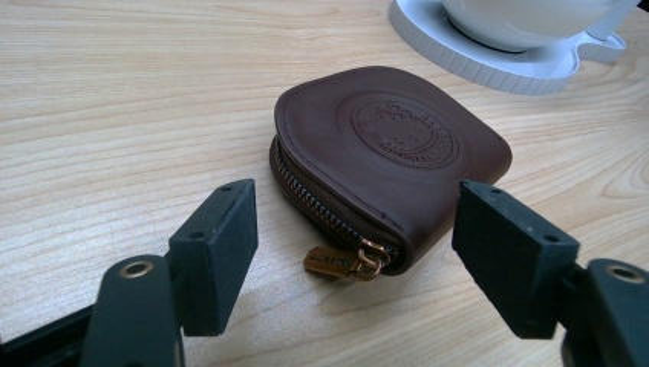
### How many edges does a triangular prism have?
Nine edges

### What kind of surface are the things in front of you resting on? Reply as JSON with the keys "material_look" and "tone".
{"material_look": "wood grain", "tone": "light"}

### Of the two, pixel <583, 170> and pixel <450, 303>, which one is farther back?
Pixel <583, 170>.

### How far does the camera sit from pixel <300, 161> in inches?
4.6 inches.

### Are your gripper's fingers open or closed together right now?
Open

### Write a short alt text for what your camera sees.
Brown zip wallet between gripper fingers

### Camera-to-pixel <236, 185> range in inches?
3.6 inches.

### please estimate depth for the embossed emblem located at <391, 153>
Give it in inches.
5.2 inches.

